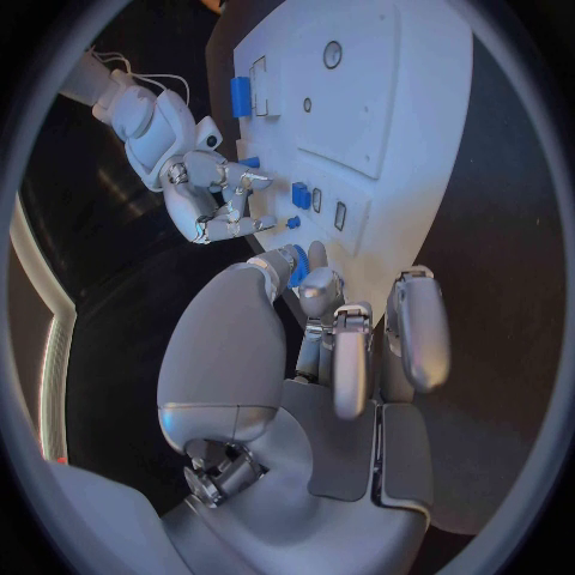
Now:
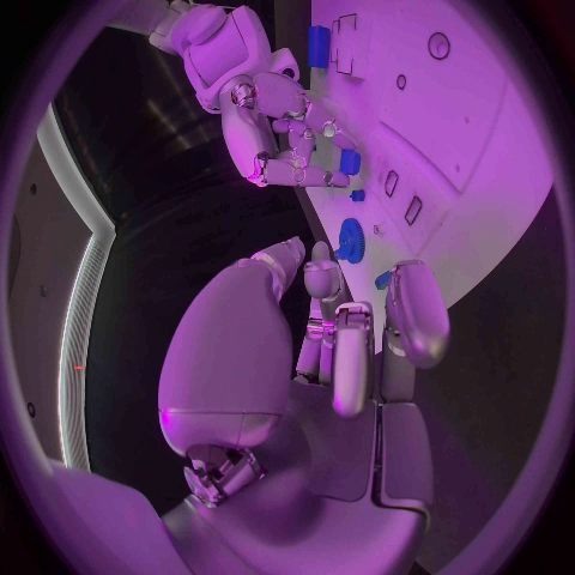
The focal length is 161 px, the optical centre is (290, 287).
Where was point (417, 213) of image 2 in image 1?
[344, 217]
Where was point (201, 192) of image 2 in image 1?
[157, 258]
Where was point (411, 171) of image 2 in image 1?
[330, 182]
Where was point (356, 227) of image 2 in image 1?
[298, 251]
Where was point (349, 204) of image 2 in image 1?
[288, 233]
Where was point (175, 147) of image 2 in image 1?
[128, 215]
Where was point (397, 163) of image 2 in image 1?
[317, 180]
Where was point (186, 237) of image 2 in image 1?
[147, 307]
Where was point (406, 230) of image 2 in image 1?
[339, 236]
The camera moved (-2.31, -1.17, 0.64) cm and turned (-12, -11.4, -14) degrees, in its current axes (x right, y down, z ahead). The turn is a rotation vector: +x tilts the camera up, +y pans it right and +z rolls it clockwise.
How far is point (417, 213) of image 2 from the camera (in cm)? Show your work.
Match in image 1: (344, 217)
Lens distortion: too large to triangulate
Depth by eye ≈ 11.8 cm
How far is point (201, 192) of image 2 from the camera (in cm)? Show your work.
Match in image 1: (157, 258)
Lens distortion: too large to triangulate
Depth by eye ≈ 97.7 cm
